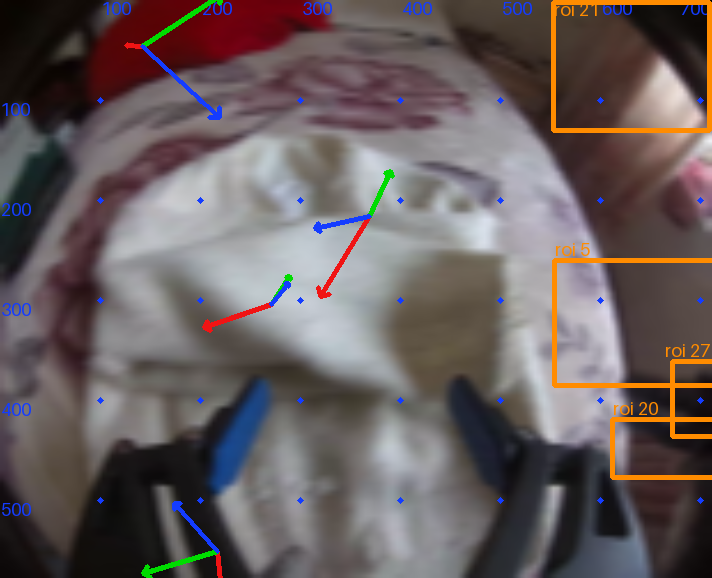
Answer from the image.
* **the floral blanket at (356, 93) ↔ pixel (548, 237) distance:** 50.1cm
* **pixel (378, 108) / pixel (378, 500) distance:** 63.2cm
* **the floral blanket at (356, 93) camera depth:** 48.1cm
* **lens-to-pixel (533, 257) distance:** 36.8cm
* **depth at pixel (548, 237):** 39.0cm
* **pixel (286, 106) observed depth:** 44.8cm
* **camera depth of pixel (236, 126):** 41.5cm
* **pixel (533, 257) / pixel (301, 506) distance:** 45.2cm
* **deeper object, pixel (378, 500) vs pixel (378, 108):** pixel (378, 108)
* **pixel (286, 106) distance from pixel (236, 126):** 11.4cm
